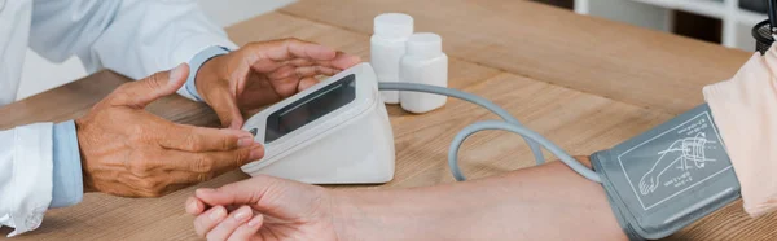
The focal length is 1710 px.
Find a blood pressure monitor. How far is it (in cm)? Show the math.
Position in the image: (328, 134)
Edge pixels: (241, 167), (387, 121)
Apparent size = √((387 - 241)² + (167 - 121)²) = 153 px
True size ≈ 13.5 cm
Distance = focal length · true size / apparent size = 1710 · 13.5 / 153 = 150.9 cm
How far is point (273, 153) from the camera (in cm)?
149.9
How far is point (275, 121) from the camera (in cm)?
154.0
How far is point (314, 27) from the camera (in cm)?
190.3
